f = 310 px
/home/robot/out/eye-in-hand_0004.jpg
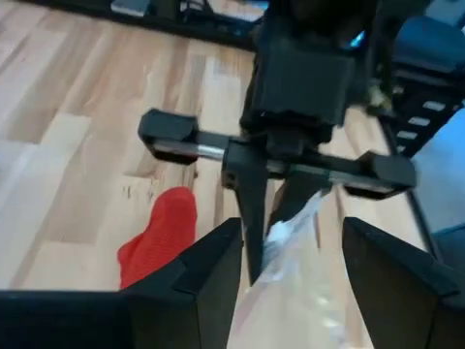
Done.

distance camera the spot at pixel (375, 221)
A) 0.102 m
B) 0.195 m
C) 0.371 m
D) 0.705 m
C
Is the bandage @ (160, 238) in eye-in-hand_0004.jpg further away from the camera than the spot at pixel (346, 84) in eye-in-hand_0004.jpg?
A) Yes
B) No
A
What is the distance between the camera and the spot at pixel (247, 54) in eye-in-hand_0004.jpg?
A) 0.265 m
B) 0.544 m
B
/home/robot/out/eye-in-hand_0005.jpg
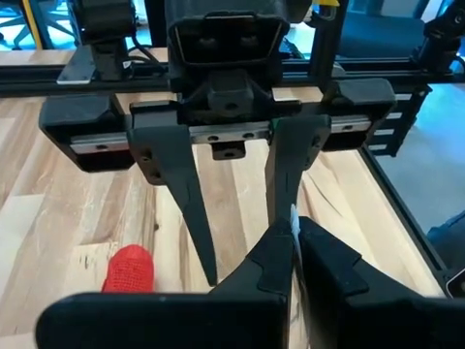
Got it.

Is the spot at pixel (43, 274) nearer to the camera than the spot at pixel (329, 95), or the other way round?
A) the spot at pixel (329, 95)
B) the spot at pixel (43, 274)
A
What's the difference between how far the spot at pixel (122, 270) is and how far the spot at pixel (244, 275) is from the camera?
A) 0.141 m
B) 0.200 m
B
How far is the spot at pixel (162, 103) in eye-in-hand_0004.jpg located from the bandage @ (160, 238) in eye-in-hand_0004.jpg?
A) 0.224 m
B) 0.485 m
A
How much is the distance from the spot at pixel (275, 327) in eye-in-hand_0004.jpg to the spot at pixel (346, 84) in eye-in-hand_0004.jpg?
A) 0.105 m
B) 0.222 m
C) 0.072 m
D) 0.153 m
B
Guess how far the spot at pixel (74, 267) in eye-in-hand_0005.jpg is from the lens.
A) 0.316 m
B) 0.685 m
A
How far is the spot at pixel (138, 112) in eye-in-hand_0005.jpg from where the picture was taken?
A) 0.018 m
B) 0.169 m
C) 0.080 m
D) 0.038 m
B
